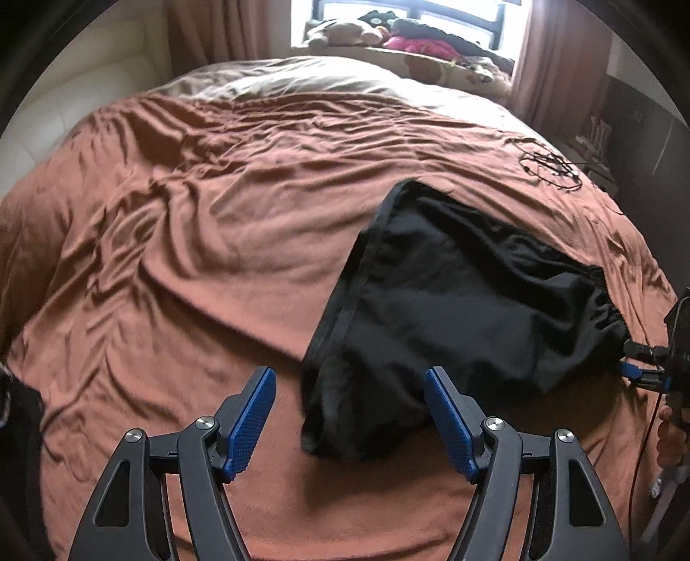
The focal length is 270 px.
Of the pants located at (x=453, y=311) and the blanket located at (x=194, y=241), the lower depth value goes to the pants.
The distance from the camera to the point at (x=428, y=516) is 0.132 meters.
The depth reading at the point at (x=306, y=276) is 0.244 meters.
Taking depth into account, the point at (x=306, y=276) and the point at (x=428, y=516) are 0.225 meters apart.
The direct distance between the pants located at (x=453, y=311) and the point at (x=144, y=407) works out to 0.273 meters.
